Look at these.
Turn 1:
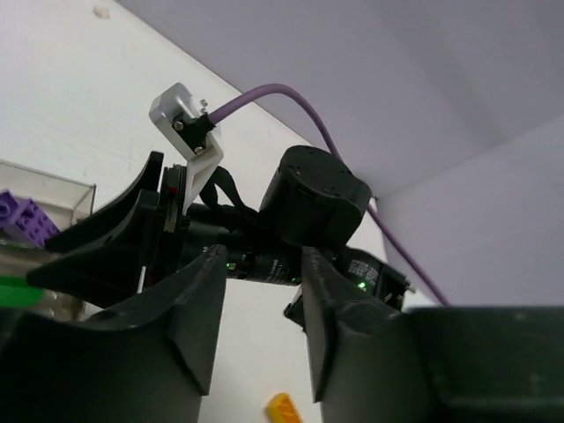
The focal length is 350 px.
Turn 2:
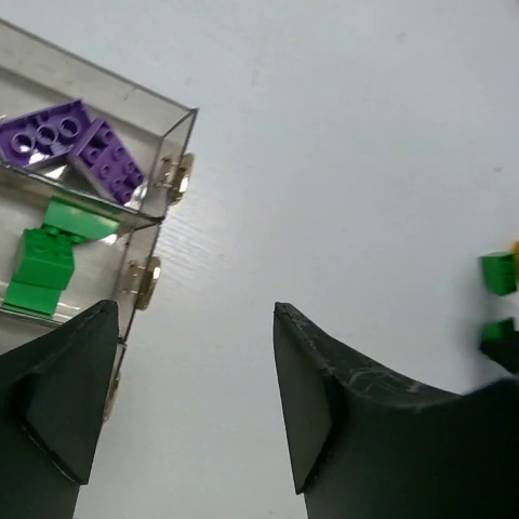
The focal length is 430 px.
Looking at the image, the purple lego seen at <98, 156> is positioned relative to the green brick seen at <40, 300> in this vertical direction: up.
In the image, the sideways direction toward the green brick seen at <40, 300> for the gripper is left.
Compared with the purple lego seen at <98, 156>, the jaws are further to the right in the image.
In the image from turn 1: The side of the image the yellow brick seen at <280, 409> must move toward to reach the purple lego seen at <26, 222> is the left.
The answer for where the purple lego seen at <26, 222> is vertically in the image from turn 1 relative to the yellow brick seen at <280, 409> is up.
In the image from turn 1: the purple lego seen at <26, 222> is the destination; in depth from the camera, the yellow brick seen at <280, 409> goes closer
